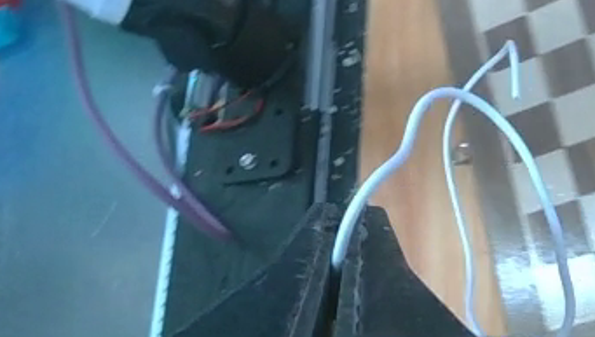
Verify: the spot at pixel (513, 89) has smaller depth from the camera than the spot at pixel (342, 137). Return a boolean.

true

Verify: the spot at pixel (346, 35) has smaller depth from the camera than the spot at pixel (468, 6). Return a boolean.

false

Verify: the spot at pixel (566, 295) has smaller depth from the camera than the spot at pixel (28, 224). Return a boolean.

true

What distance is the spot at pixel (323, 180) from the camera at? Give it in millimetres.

530 millimetres

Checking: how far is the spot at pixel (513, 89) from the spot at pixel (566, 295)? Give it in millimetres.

128 millimetres

